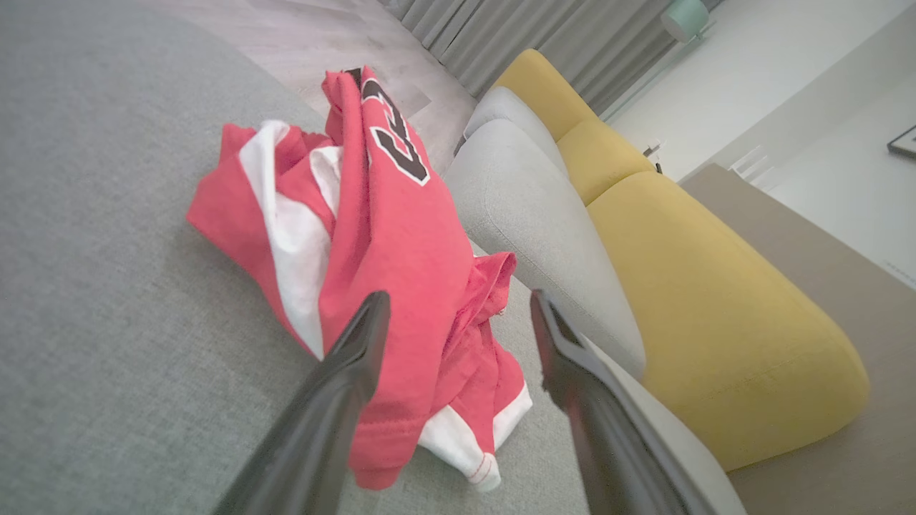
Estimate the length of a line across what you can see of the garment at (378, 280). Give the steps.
True size ≈ 21.8 cm
Edge pixels: (276, 121), (495, 462)
Size in the image = √((495 - 276)² + (462 - 121)²) = 405 px
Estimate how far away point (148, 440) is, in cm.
11.7
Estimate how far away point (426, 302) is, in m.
0.168
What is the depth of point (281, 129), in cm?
18.7
